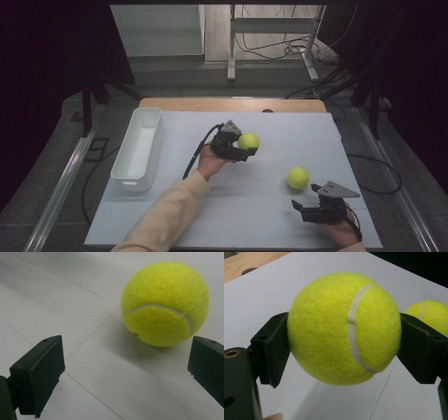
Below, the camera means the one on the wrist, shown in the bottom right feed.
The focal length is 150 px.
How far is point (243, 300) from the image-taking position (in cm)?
23.9

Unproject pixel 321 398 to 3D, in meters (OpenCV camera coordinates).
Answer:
(-0.017, 0.071, 0.172)

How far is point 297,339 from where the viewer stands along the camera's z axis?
0.282 feet

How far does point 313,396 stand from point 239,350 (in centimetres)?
11.9

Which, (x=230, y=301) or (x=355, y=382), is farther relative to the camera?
(x=230, y=301)

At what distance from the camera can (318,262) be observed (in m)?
0.341

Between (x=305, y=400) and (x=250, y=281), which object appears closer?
(x=305, y=400)

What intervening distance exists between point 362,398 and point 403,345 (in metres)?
0.107

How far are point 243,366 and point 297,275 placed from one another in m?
0.275

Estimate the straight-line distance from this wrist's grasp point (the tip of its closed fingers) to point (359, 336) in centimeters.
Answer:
3.4

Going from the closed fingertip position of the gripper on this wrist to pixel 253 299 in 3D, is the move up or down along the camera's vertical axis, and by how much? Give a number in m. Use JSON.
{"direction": "up", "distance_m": 0.056}

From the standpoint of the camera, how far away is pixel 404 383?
0.202 m

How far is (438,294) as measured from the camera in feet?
1.138

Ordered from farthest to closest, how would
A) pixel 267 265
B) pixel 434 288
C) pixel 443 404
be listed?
pixel 434 288 > pixel 267 265 > pixel 443 404

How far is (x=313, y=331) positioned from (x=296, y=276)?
0.837 ft

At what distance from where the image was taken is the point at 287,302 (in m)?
0.251

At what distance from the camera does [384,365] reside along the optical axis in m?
0.087

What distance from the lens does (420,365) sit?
83 millimetres

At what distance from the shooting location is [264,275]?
11.17 inches

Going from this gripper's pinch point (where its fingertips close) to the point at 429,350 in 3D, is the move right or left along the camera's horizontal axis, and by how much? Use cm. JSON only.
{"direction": "right", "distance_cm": 4.6}

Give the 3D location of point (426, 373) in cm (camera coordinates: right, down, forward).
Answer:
(4.9, 2.0, 8.2)

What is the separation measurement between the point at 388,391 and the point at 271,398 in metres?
0.139

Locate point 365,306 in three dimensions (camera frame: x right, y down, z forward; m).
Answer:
(0.014, -0.015, 0.075)

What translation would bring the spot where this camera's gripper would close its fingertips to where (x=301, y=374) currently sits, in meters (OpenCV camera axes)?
(-0.043, 0.051, 0.077)

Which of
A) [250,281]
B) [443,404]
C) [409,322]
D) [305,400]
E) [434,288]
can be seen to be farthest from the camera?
[434,288]

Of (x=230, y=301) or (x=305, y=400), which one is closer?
(x=305, y=400)
